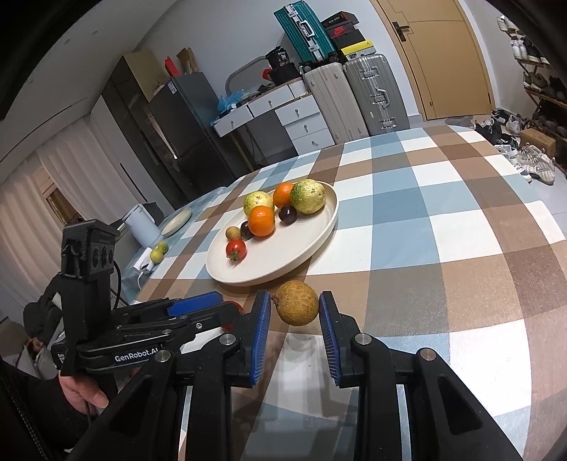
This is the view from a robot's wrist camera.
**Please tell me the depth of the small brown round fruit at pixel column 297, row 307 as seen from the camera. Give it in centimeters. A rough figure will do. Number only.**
12

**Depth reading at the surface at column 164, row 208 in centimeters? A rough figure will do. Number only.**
287

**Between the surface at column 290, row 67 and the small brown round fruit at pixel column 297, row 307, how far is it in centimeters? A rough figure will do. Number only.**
187

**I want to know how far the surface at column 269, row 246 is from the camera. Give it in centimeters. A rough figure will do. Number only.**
28

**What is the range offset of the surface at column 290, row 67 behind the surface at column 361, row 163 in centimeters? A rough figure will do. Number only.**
95

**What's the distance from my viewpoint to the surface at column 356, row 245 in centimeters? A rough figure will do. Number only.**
22

